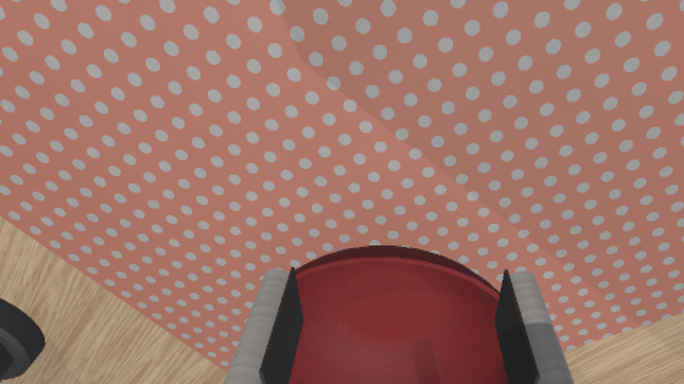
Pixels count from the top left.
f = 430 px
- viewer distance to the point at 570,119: 0.21 m
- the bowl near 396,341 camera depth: 0.31 m
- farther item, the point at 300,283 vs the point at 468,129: the point at 300,283
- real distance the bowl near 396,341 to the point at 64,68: 0.26 m
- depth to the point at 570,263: 0.26 m
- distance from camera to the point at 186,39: 0.21 m
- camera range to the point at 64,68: 0.23 m
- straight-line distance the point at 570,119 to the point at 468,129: 0.05 m
